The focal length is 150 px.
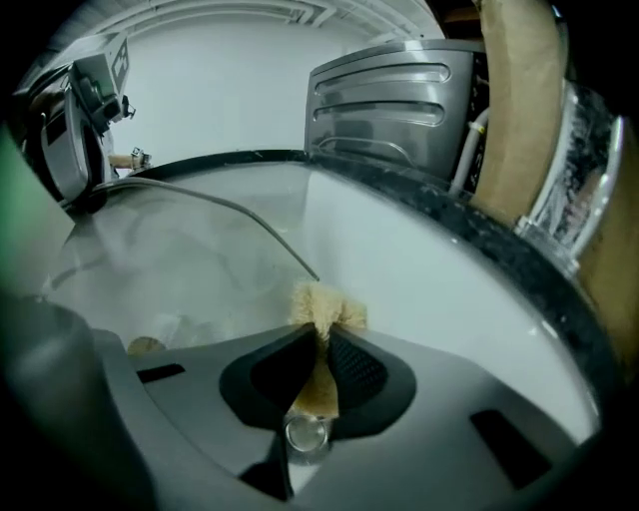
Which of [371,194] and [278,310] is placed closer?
[371,194]

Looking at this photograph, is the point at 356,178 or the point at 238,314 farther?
the point at 238,314

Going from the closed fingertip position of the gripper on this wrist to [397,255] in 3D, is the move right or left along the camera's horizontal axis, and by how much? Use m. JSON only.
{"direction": "right", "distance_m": 0.055}

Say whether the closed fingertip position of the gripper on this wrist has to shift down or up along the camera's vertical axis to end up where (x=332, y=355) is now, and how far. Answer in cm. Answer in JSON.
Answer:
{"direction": "down", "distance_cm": 2.0}

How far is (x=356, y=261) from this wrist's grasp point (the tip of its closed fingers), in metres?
0.060

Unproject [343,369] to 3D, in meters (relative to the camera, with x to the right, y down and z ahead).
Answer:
(0.015, 0.076, 0.084)

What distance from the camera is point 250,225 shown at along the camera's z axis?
0.162 meters

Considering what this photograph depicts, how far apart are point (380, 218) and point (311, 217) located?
0.318 feet

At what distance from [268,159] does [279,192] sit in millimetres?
39

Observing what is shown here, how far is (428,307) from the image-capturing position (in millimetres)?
71

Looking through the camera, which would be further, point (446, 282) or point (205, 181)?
point (205, 181)

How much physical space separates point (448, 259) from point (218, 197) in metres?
0.202

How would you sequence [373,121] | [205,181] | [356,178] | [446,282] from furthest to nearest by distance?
[373,121] > [205,181] > [356,178] > [446,282]

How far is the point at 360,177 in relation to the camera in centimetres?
9.2

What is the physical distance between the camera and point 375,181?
8.2 cm

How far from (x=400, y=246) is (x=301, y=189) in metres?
0.136

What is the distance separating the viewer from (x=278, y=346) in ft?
0.234

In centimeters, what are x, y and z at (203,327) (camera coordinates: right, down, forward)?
(-11.4, 7.2, 11.6)

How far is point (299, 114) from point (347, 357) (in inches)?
25.94

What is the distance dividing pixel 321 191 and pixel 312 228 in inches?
1.73

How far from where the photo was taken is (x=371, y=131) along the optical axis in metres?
0.294

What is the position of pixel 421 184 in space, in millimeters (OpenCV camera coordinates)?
(46, -32, 59)

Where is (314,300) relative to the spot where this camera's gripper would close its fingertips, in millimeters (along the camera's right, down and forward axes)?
(1, -15, 11)

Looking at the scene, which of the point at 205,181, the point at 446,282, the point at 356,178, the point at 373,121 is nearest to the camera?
the point at 446,282

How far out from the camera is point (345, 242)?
13.0 centimetres

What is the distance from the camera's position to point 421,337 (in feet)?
0.244

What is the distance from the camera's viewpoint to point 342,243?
0.133 meters
